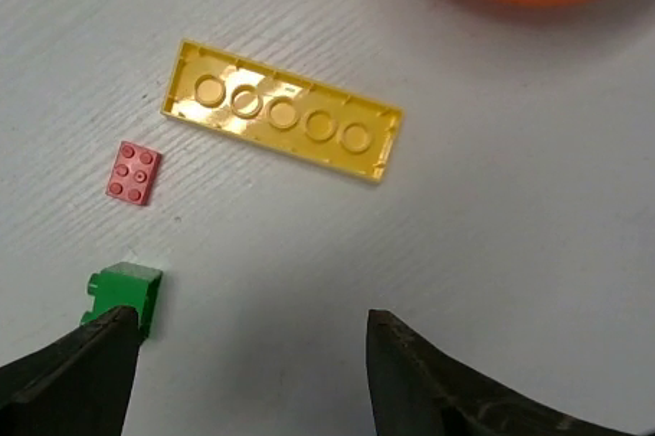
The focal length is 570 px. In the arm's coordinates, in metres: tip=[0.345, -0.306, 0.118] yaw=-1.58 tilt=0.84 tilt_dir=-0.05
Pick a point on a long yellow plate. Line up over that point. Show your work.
Long yellow plate: at (241, 98)
Going straight down, the gripper lands at: (250, 283)
Gap right in the picture ≈ -0.004 m
Gap up in the picture ≈ 0.078 m
Picture right, in the arm's axes = (cos(yaw), sin(yaw)) = (cos(-1.58), sin(-1.58)) = (-0.009, -1.000)
Picture up, in the arm's axes = (-sin(yaw), cos(yaw)) = (1.000, -0.009)
Move = gap right × picture right + gap up × picture up = -0.004 × (-0.009, -1.000) + 0.078 × (1.000, -0.009) = (0.078, 0.003) m
Target = tip + move = (0.345, -0.306) + (0.078, 0.003) = (0.423, -0.303) m
Length of the move = √(0.078² + 0.003²) = 0.078 m
Already lined up (within 0.02 m)? 0.078 ≥ 0.02, so no
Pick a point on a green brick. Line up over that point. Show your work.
Green brick: at (125, 282)
Going straight down, the gripper lands at: (250, 283)
Gap right in the picture ≈ -0.048 m
Gap up in the picture ≈ 0.003 m
Picture right, in the arm's axes = (cos(yaw), sin(yaw)) = (cos(-1.58), sin(-1.58)) = (-0.009, -1.000)
Picture up, in the arm's axes = (-sin(yaw), cos(yaw)) = (1.000, -0.009)
Move = gap right × picture right + gap up × picture up = -0.048 × (-0.009, -1.000) + 0.003 × (1.000, -0.009) = (0.003, 0.048) m
Target = tip + move = (0.345, -0.306) + (0.003, 0.048) = (0.348, -0.258) m
Length of the move = √(0.003² + 0.048²) = 0.048 m
Already lined up (within 0.02 m)? 0.048 ≥ 0.02, so no
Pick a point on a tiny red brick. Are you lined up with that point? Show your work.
Tiny red brick: at (134, 170)
Going straight down, the gripper lands at: (250, 283)
Gap right in the picture ≈ -0.048 m
Gap up in the picture ≈ 0.049 m
Picture right, in the arm's axes = (cos(yaw), sin(yaw)) = (cos(-1.58), sin(-1.58)) = (-0.009, -1.000)
Picture up, in the arm's axes = (-sin(yaw), cos(yaw)) = (1.000, -0.009)
Move = gap right × picture right + gap up × picture up = -0.048 × (-0.009, -1.000) + 0.049 × (1.000, -0.009) = (0.049, 0.048) m
Target = tip + move = (0.345, -0.306) + (0.049, 0.048) = (0.394, -0.258) m
Length of the move = √(0.049² + 0.048²) = 0.069 m
Lined up (within 0.02 m)? 0.069 ≥ 0.02, so no
